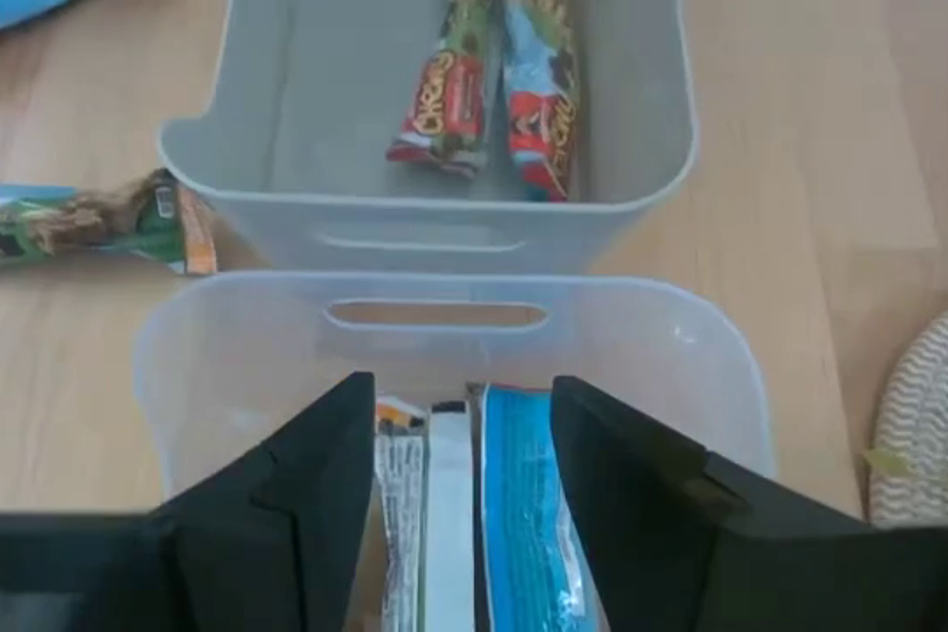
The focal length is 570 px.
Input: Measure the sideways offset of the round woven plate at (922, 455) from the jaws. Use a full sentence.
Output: The horizontal offset in the image from the tool tip to the round woven plate is 15.4 cm right.
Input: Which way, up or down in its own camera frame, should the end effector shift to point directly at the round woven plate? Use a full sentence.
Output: In the camera picture, the vertical way to aim at the round woven plate is down.
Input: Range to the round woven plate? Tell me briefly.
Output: The depth of the round woven plate is 18.4 cm.
